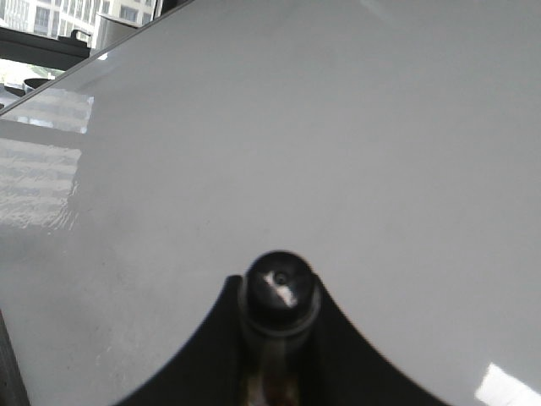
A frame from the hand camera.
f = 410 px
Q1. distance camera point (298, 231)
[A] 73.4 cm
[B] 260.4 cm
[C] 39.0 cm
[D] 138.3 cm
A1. [C] 39.0 cm

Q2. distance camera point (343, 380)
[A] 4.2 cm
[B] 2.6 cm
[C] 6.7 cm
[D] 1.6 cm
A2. [C] 6.7 cm

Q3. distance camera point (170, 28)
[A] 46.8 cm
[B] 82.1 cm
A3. [B] 82.1 cm

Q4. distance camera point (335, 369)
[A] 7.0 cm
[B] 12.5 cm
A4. [A] 7.0 cm

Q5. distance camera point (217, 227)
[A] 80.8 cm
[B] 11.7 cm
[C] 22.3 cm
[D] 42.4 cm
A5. [D] 42.4 cm

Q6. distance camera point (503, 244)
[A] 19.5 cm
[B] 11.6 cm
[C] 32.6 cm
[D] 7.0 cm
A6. [C] 32.6 cm

